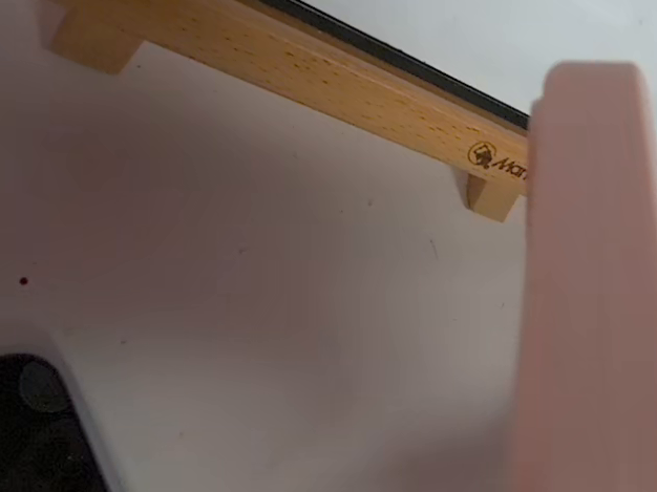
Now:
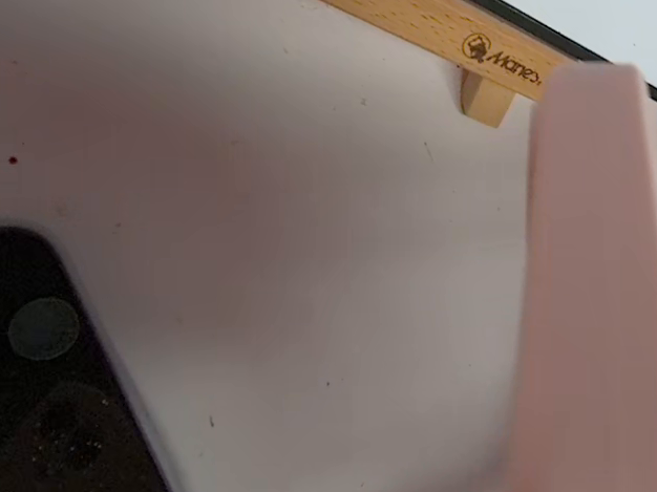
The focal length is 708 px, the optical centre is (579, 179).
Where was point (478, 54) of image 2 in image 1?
[483, 160]
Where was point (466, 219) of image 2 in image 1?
[470, 317]
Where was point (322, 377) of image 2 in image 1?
[321, 490]
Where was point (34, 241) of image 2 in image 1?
[40, 366]
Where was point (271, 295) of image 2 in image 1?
[272, 406]
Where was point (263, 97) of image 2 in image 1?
[272, 203]
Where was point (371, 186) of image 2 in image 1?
[375, 288]
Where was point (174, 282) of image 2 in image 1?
[177, 398]
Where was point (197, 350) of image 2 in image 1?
[197, 468]
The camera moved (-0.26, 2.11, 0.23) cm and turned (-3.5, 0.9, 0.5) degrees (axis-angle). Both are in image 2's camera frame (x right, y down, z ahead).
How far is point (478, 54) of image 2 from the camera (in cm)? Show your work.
Same point in image 1: (483, 160)
Lens distortion: small, but non-square pixels can throw off triangulation
Depth ≈ 26.0 cm
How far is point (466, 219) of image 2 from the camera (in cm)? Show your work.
Same point in image 1: (470, 317)
Lens distortion: small, but non-square pixels can throw off triangulation
Depth ≈ 29.8 cm
